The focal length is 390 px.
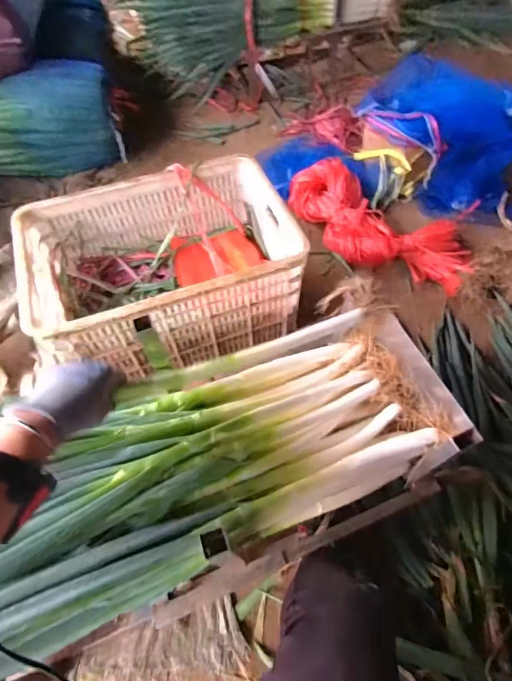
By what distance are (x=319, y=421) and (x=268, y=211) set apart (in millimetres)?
489

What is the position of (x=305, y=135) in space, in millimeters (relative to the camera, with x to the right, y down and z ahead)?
(174, -711, 1407)

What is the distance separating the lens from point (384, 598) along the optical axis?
669 mm

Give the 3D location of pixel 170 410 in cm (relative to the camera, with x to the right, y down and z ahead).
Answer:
(-13.3, 11.2, 61.3)

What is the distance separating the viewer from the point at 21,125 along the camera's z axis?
1167 mm

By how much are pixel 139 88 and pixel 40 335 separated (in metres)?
1.343

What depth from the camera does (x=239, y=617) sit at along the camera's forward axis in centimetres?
66.7

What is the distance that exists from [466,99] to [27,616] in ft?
4.681

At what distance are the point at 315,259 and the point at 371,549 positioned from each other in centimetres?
76.3

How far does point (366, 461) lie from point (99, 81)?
123.9 cm

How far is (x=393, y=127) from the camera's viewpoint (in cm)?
107.1

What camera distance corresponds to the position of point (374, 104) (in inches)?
45.11

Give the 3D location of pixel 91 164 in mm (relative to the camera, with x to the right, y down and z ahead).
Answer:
(-513, -547, 1279)

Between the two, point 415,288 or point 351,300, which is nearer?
point 351,300

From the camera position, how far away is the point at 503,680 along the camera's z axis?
550 mm

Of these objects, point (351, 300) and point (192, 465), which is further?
point (351, 300)

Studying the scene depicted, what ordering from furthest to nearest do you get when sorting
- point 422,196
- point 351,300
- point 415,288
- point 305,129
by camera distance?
point 305,129 > point 422,196 > point 415,288 > point 351,300

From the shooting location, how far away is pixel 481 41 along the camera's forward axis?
166.8cm

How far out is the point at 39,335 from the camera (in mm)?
670

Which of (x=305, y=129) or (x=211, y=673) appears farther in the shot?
(x=305, y=129)

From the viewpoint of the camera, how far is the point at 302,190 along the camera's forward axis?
1.201m

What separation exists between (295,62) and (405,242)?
109.1 centimetres

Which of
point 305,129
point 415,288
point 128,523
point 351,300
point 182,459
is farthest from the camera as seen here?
point 305,129
